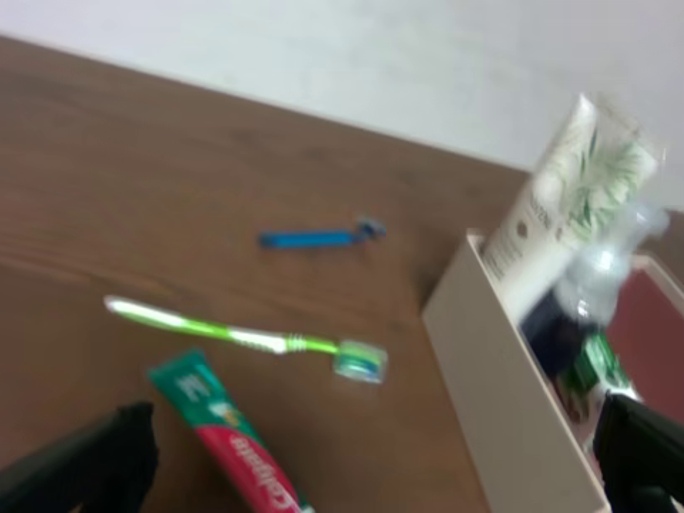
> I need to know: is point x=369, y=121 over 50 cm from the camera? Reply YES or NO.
YES
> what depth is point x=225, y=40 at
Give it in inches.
approximately 21.8 in
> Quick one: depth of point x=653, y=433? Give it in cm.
approximately 6.9 cm
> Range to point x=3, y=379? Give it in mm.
approximately 268 mm
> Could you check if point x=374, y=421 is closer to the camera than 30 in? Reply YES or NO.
YES
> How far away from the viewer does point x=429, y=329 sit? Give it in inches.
approximately 14.9 in
